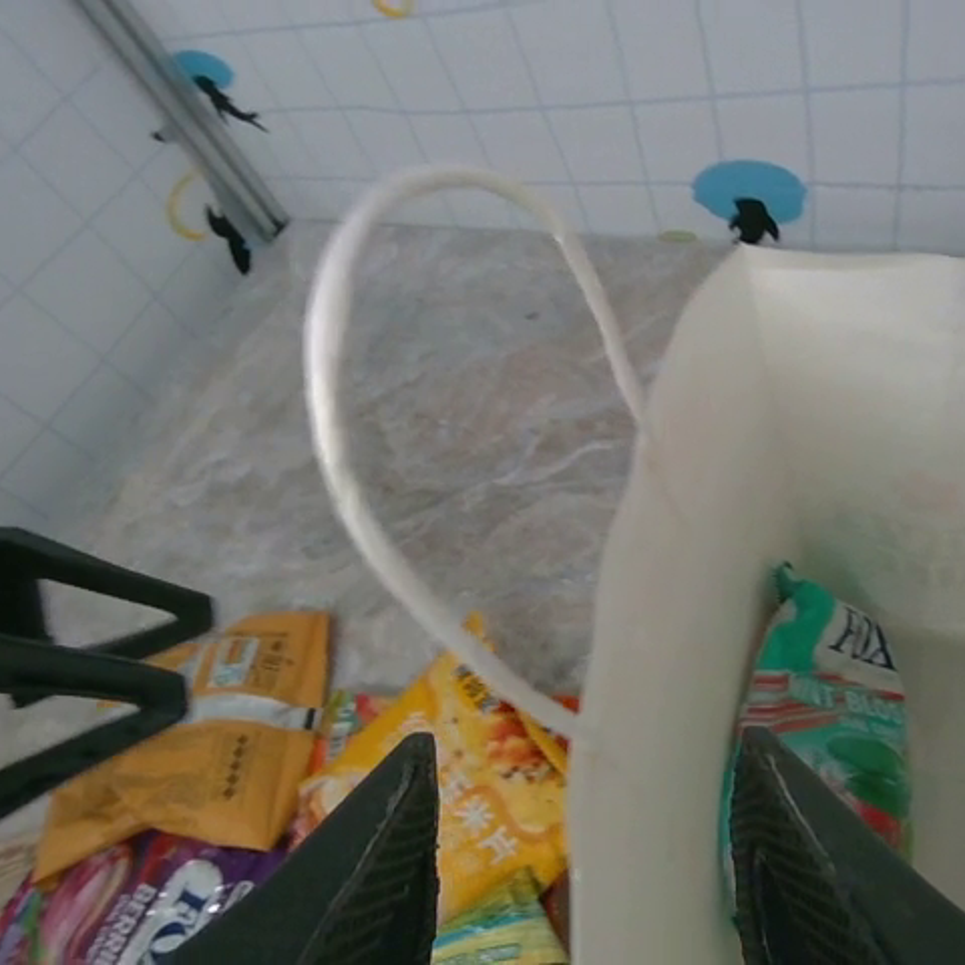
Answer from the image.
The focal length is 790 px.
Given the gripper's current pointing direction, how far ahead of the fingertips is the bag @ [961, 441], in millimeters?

149 millimeters

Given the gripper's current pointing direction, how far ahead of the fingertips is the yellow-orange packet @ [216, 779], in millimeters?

252 millimeters

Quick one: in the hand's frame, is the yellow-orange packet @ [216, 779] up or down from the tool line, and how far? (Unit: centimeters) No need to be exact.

27 centimeters down

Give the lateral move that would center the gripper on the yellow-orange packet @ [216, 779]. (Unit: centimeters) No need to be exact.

21 centimeters left

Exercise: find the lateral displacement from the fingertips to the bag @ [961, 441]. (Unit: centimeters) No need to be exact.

11 centimeters right

